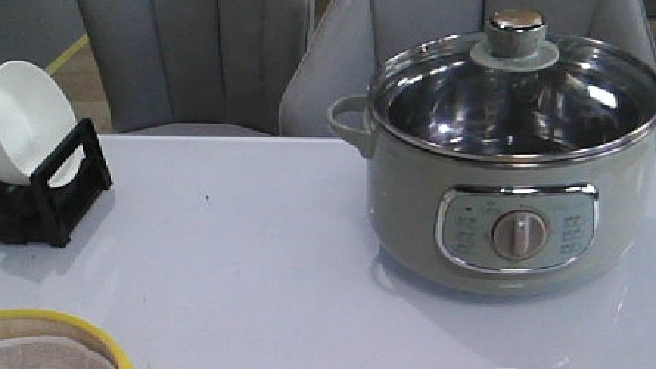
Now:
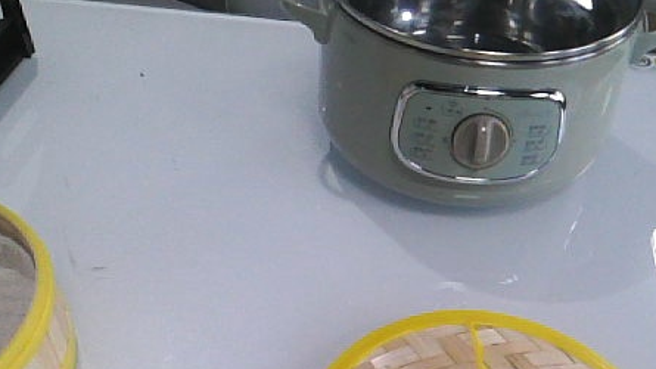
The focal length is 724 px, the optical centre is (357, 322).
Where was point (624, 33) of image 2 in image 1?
[648, 126]
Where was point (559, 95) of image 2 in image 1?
[590, 187]
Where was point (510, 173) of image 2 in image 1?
[551, 261]
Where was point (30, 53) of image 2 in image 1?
[108, 186]
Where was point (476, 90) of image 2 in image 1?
[512, 190]
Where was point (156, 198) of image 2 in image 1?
[223, 307]
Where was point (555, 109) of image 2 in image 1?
[587, 201]
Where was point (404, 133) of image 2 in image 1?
[448, 232]
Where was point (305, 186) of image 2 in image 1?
[359, 286]
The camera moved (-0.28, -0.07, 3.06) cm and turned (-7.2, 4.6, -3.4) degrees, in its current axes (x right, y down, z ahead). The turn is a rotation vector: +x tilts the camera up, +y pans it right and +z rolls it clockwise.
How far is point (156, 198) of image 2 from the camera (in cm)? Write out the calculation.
In image 1: (223, 307)
Lens distortion: small
Without the rotation = (223, 307) rotated by (7.2, -4.6, 3.4) degrees = (164, 204)
Shift in x = 164 − 156 = 8 px, too small to triangulate
Depth by eye ≈ 57.5 cm
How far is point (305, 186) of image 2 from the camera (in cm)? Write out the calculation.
In image 1: (359, 286)
Lens distortion: small
Without the rotation = (359, 286) rotated by (7.2, -4.6, 3.4) degrees = (305, 192)
Shift in y = 192 − 186 = 6 px, too small to triangulate
Depth by eye ≈ 59.4 cm
